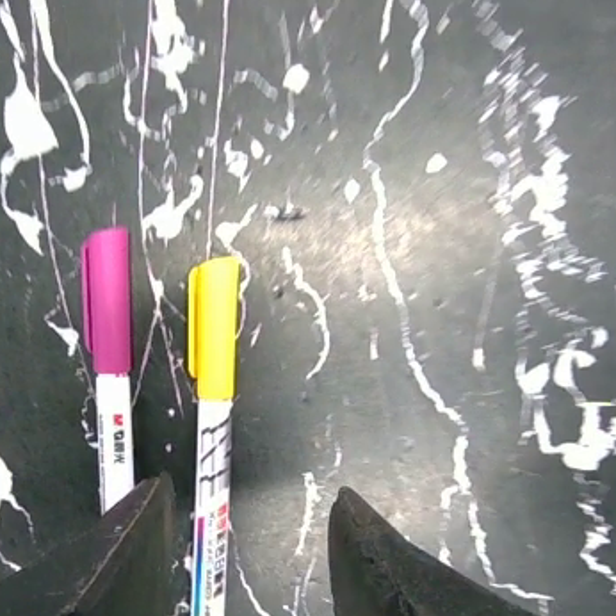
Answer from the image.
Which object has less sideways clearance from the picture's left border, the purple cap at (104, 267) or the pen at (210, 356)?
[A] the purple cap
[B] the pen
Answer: [A] the purple cap
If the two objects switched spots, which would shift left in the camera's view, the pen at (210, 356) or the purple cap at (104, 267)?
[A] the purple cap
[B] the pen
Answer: [B] the pen
